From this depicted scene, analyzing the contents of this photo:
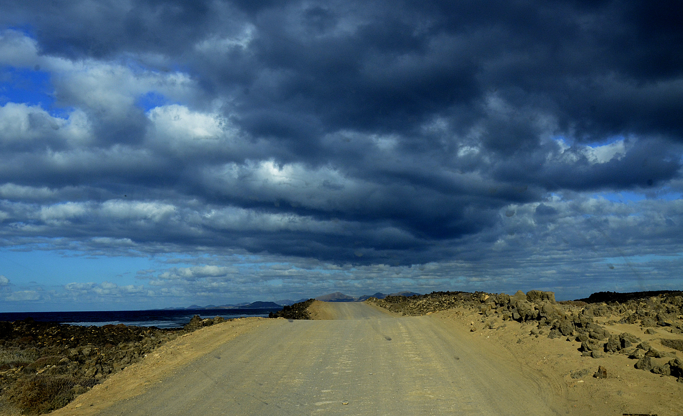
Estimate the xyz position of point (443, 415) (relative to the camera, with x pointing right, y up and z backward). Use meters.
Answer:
(2.09, -4.26, -8.70)

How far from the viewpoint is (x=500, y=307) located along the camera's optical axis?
21.8 metres

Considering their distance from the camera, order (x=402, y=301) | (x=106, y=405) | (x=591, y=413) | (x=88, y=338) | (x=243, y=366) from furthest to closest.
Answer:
(x=402, y=301) → (x=88, y=338) → (x=243, y=366) → (x=106, y=405) → (x=591, y=413)

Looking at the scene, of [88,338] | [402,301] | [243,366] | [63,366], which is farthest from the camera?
[402,301]

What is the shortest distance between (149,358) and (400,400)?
35.8 feet

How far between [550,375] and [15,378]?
61.4ft

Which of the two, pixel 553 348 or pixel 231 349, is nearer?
pixel 553 348

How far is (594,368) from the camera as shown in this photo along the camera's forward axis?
11.5 meters

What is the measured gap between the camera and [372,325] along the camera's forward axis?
72.7 feet

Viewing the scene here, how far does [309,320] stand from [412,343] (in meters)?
11.0

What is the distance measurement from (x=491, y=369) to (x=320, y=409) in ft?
20.4

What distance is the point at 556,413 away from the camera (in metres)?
9.15

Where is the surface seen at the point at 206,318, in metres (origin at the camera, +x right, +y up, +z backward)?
(-9.61, -7.90, -30.30)

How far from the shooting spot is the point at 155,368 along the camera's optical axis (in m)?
14.5

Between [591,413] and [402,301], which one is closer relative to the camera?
[591,413]

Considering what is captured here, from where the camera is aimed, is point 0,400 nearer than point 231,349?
Yes

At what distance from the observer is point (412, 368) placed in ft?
42.2

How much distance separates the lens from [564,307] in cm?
1962

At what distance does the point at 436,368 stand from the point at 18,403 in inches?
462

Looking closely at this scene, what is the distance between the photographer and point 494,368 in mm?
13102

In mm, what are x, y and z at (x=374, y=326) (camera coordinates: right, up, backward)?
(1672, -6032, -21547)

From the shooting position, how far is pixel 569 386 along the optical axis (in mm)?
10852

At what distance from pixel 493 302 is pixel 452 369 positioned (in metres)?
11.4
